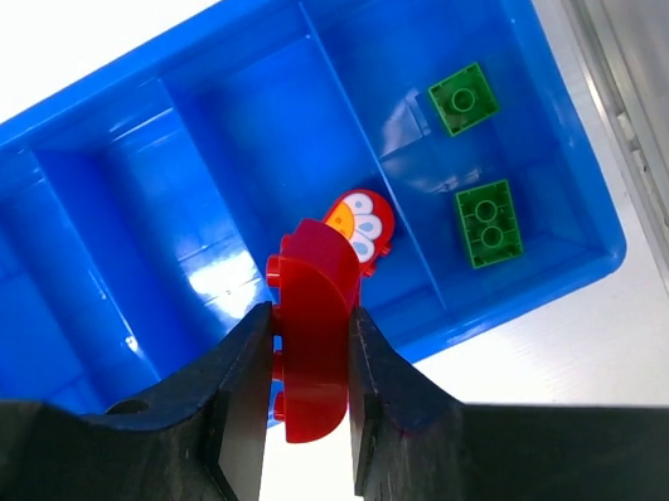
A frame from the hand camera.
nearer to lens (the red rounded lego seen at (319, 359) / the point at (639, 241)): The red rounded lego seen at (319, 359).
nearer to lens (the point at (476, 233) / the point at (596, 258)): The point at (596, 258).
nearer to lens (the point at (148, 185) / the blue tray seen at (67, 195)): The blue tray seen at (67, 195).
